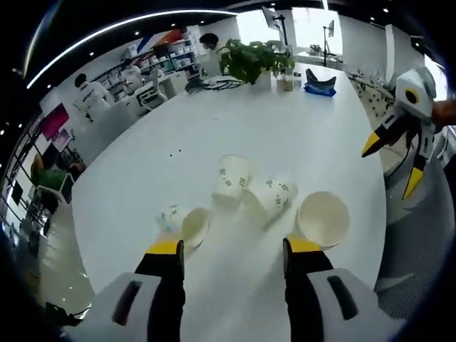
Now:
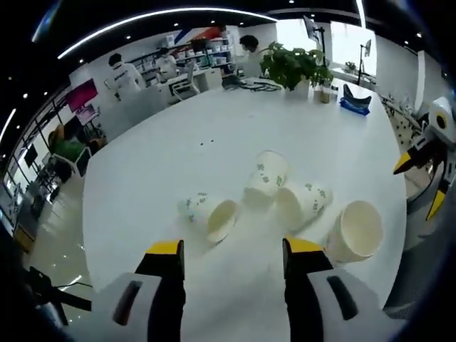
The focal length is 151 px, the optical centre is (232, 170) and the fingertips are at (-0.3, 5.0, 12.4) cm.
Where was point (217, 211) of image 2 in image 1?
[188, 220]
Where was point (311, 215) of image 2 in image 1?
[275, 211]
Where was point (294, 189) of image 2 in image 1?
[255, 188]
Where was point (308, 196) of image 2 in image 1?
[269, 193]
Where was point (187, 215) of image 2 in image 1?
[165, 227]
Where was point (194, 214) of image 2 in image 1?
[170, 225]
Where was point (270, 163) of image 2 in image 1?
[232, 166]
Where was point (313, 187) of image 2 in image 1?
[274, 182]
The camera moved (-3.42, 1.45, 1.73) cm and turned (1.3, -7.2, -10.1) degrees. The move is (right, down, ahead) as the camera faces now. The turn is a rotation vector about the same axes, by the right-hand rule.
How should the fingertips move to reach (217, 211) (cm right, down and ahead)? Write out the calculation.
In image 1: (188, 220)
Lens distortion: too large to triangulate
Depth by eye ≈ 22.0 cm
Right of the camera ≈ -2.2 cm
Down from the camera ≈ 6.3 cm
From the fingertips = (right, down, depth) − fingertips = (-2.2, 6.3, 22.0) − (-0.3, 5.0, 12.4) = (-1.9, 1.3, 9.6) cm
Between the fingers? no
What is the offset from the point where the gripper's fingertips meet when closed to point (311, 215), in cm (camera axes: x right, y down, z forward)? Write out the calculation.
In image 1: (275, 211)
Lens distortion: too large to triangulate
Depth by eye ≈ 19.5 cm
Right of the camera ≈ 11.8 cm
Down from the camera ≈ 6.7 cm
From the fingertips = (right, down, depth) − fingertips = (11.8, 6.7, 19.5) − (-0.3, 5.0, 12.4) = (12.1, 1.7, 7.1) cm
Between the fingers? no
